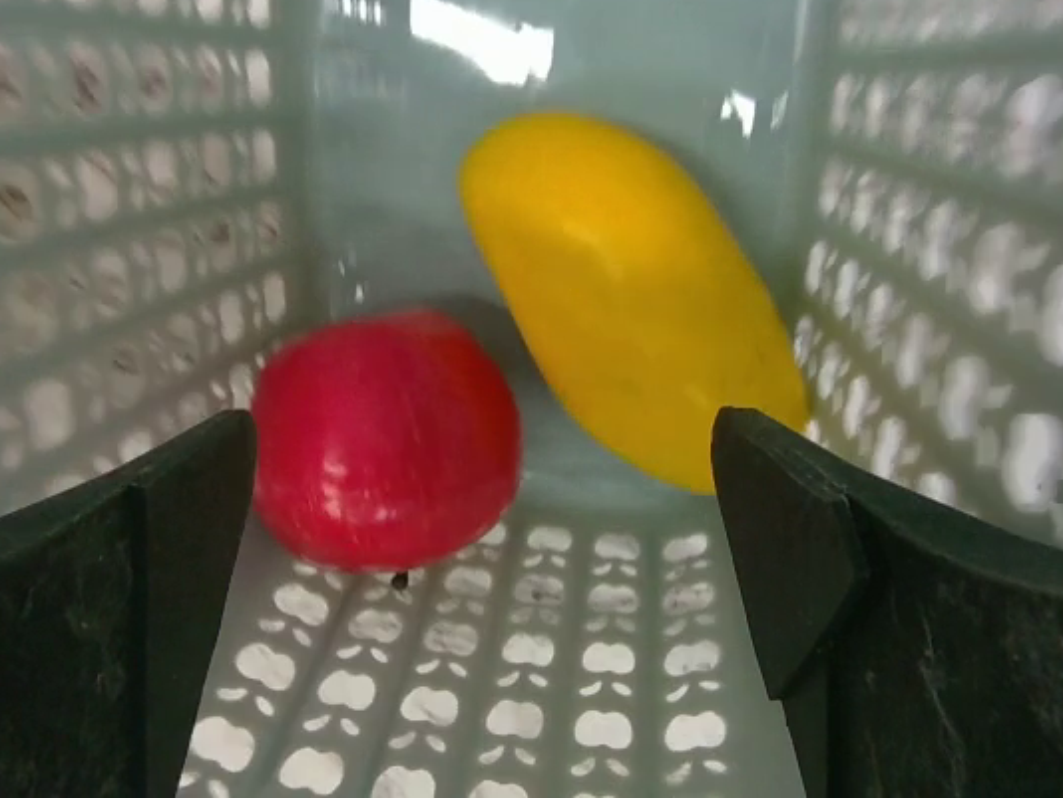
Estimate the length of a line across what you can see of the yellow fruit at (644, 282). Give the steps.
Real size ≈ 6.4 cm
Endpoints: (532, 355), (727, 229)
Apparent size = √((727 − 532)² + (355 − 229)²) = 232 px
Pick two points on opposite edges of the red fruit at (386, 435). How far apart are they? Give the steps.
Real size ≈ 6.8 cm
Endpoints: (384, 318), (390, 572)
Apparent size = √((390 − 384)² + (572 − 318)²) = 254 px
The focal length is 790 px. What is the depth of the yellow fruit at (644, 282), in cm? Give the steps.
Distance = focal length × real size ÷ apparent size = 790 × 6.4 ÷ 232 = 21.8 cm
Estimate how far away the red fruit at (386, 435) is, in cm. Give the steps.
Distance = focal length × real size ÷ apparent size = 790 × 6.8 ÷ 254 = 21.1 cm
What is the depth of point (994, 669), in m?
0.064
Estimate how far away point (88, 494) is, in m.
0.099
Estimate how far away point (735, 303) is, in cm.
20.4
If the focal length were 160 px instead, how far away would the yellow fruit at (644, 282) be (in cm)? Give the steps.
Distance = focal length × real size ÷ apparent size = 160 × 6.4 ÷ 232 = 4.4 cm
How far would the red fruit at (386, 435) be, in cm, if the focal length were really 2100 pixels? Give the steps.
Distance = focal length × real size ÷ apparent size = 2100 × 6.8 ÷ 254 = 56.2 cm
